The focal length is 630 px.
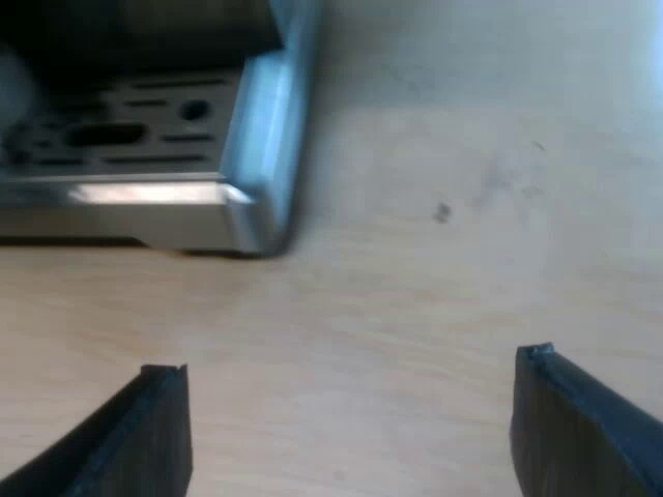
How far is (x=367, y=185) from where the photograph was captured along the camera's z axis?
0.41 m

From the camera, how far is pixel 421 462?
0.31 metres

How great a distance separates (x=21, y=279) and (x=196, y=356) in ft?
0.48

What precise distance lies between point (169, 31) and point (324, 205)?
15.6 centimetres

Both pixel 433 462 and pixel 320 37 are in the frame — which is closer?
pixel 433 462

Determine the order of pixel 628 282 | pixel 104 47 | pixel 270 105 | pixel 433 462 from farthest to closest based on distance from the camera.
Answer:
pixel 104 47
pixel 270 105
pixel 628 282
pixel 433 462

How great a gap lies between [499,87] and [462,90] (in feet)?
0.08

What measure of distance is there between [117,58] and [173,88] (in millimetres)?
59

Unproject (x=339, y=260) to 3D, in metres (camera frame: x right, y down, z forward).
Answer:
(-0.001, 0.000, 0.387)

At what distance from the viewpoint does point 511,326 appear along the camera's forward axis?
0.34m

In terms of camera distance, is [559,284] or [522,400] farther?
[559,284]

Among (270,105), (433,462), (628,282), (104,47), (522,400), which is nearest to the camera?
(522,400)

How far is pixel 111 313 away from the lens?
39.7 centimetres

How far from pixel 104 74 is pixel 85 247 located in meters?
0.12

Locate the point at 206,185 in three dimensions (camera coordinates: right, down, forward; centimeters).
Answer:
(-7.7, -4.2, 36.2)

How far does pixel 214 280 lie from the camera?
396 mm

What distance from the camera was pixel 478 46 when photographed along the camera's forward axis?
0.47 m

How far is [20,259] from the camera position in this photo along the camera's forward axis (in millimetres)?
435

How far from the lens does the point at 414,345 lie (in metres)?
0.35

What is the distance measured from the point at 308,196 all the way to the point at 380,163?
54mm

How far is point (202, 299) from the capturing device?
1.279ft

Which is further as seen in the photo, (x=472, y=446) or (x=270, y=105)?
(x=270, y=105)

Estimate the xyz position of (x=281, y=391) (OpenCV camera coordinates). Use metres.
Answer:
(-0.033, 0.072, 0.347)
